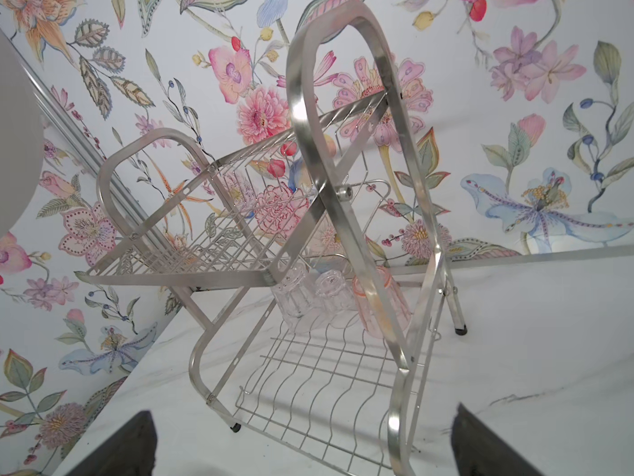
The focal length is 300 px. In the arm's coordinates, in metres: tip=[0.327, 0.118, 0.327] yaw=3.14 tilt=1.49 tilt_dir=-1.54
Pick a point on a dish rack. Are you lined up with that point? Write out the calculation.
Dish rack: at (331, 384)
Spot straight below the gripper: below the picture
Error right in the picture: about -0.092 m
Error up in the picture: about 0.254 m
Picture right, in the arm's axes = (cos(yaw), sin(yaw)) = (cos(3.14), sin(3.14)) = (-1.000, 0.002)
Picture up, in the arm's axes = (-sin(yaw), cos(yaw)) = (-0.002, -1.000)
Move = error right * picture right + error up * picture up = -0.092 * (-1.000, 0.002) + 0.254 * (-0.002, -1.000) = (0.091, -0.254) m
Goal = tip + move = (0.327, 0.118) + (0.091, -0.254) = (0.418, -0.136) m
Length of the move = sqrt(0.091^2 + (-0.254)^2) = 0.270 m
Lined up (within 0.02 m)? 0.270 >= 0.02, so no
